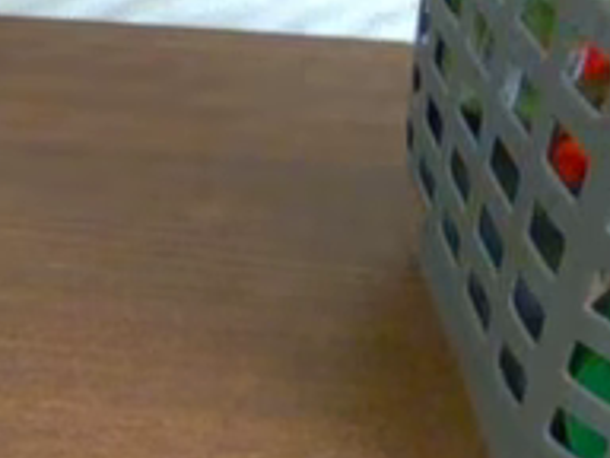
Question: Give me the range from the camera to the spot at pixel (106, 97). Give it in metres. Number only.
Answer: 0.523

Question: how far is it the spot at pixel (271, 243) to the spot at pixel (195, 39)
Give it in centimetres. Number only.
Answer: 20.5

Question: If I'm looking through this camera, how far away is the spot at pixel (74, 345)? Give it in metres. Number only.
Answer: 0.361

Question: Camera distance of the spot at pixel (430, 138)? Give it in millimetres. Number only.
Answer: 408

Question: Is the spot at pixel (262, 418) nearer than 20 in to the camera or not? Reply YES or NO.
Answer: YES

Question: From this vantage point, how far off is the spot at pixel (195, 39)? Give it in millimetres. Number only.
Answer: 598

